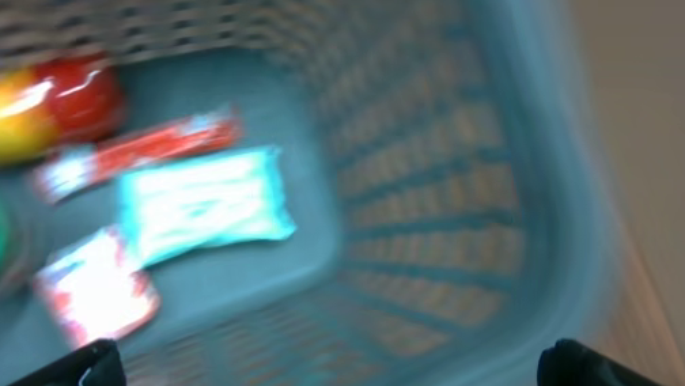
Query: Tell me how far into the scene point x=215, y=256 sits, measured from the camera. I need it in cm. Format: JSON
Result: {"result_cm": 38.1}
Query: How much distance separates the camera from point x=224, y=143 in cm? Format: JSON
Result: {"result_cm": 39.4}
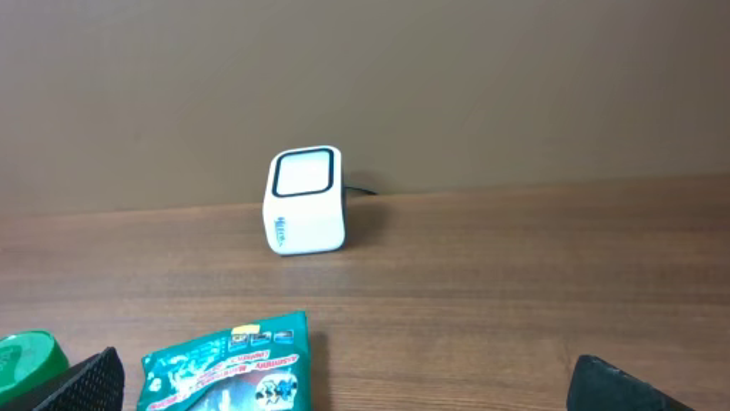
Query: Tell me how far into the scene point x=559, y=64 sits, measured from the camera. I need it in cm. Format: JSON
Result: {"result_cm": 53.5}
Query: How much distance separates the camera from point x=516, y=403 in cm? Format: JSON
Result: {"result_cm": 30.5}
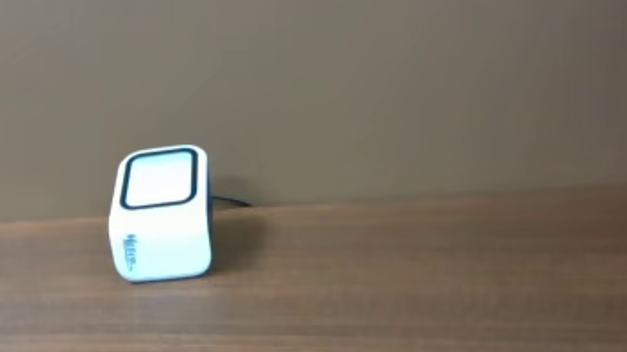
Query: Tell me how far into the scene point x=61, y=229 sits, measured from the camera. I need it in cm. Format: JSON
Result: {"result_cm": 62.9}
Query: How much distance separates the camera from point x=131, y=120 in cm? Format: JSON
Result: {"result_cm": 60.8}
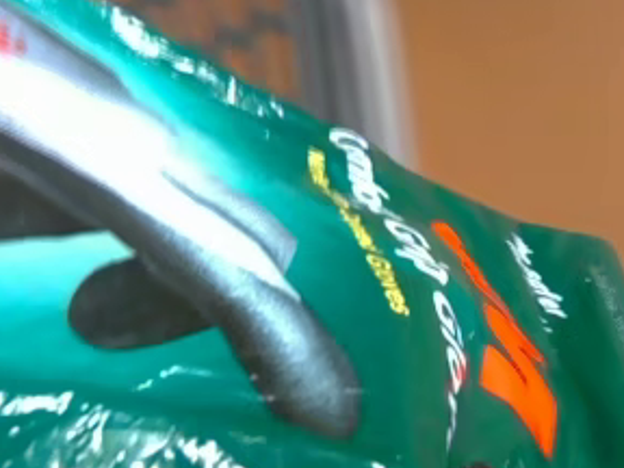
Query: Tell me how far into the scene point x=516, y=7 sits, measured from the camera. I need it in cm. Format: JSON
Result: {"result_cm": 58.8}
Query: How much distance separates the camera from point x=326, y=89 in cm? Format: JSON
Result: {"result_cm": 28.3}
